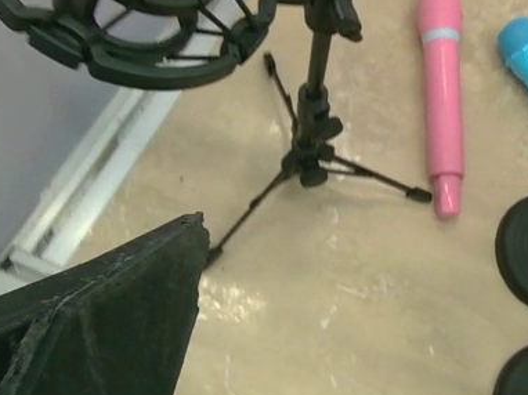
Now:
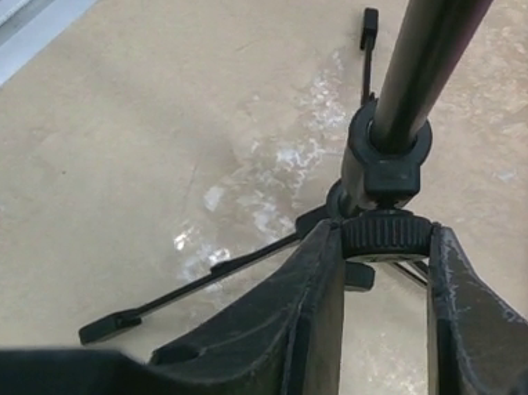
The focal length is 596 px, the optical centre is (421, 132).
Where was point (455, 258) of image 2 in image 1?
on the gripper
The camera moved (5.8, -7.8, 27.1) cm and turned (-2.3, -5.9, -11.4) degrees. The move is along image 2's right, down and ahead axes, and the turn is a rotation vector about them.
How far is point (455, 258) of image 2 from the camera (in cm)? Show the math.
In image 1: it moves with the camera, so can't triangulate
Estimated depth ~ 11.3 cm
